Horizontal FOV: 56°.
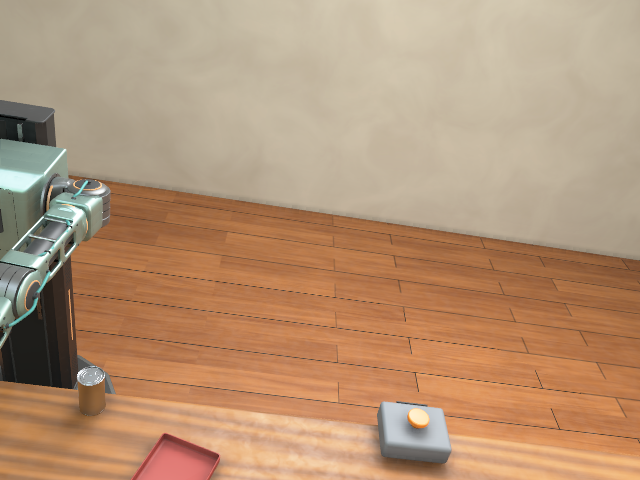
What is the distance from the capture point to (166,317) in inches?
110.51

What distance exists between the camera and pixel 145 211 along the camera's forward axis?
3.52 m

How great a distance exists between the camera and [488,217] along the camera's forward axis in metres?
3.89

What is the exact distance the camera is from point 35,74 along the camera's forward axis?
3.37 metres

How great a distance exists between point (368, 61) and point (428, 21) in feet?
1.25

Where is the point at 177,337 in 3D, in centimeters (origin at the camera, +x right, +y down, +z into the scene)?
(-64.8, 44.4, 271.1)

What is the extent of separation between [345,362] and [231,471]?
1.51m

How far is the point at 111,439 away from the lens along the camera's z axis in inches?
51.19

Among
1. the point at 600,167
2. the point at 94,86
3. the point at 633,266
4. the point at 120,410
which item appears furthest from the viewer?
the point at 633,266

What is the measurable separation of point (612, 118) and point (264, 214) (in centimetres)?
215.8

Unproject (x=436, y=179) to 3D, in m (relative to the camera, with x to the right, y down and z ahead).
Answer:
(0.731, -0.379, 3.735)

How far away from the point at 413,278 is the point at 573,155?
1273mm

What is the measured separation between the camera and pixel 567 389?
287.3 centimetres

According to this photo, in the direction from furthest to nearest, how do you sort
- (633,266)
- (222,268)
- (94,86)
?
(633,266) → (94,86) → (222,268)

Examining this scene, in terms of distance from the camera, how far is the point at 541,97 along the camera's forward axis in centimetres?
344.5

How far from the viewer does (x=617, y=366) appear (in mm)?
3084

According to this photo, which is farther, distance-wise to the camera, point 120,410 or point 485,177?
point 485,177

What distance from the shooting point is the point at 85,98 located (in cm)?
344.6

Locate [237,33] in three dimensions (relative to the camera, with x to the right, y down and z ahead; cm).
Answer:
(-45.0, -112.5, 324.6)

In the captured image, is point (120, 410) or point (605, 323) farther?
point (605, 323)

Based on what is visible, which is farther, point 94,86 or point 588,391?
point 94,86

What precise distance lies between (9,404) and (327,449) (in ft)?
2.37

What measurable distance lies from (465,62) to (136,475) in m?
2.84
